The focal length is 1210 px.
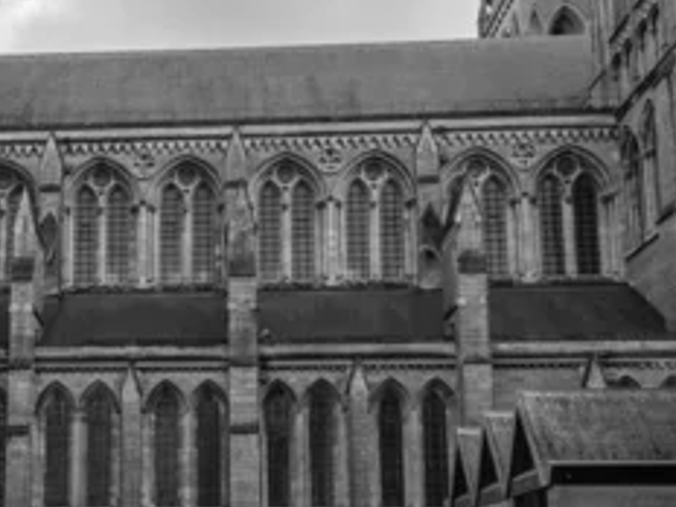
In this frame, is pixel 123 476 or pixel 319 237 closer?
pixel 123 476

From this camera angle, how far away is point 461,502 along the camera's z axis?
3050cm

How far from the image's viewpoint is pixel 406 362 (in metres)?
37.6

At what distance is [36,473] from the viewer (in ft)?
115

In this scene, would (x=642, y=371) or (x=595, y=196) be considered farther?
(x=595, y=196)

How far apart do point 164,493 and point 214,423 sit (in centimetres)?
262

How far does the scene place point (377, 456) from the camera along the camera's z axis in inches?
1452

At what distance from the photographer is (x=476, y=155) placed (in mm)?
44437

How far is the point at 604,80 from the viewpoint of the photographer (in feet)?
153

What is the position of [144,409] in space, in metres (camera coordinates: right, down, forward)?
(-5.85, 4.73, 36.22)

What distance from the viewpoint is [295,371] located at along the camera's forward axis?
3723 centimetres

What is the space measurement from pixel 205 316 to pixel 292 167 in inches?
290

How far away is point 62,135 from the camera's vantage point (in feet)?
140

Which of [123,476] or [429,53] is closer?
[123,476]

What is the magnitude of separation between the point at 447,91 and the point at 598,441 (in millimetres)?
24145

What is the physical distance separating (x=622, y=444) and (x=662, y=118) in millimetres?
19150

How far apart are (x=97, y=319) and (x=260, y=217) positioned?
7.45m

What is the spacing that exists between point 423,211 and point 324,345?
24.3 feet

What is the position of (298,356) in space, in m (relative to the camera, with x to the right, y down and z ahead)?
(-1.21, 3.17, 37.18)

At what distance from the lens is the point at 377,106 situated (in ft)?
150

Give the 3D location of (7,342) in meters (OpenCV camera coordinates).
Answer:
(-10.19, 2.72, 36.46)
